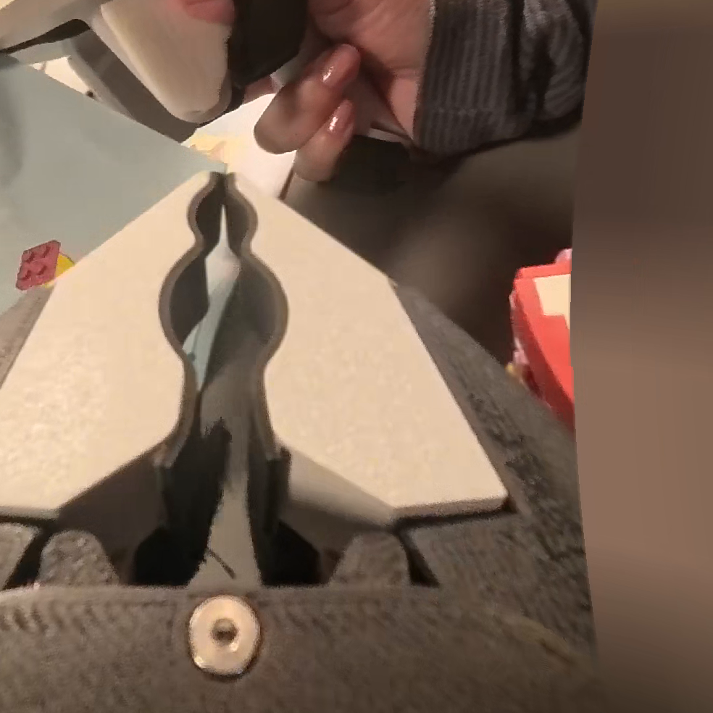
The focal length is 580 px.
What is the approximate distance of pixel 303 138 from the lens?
199 mm

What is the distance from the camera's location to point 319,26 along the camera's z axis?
18.6 cm

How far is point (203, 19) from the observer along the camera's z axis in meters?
0.155

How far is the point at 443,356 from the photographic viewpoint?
9.0 centimetres

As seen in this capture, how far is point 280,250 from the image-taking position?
0.337 feet

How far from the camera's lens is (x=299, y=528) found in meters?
0.081

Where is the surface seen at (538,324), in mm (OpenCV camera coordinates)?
(30, -7, 113)

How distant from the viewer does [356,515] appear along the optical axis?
7.2 centimetres

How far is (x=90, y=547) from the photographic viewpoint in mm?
60

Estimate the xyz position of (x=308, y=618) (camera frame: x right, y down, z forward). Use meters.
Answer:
(-0.005, 0.022, 0.057)

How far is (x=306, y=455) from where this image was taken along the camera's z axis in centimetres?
7.4
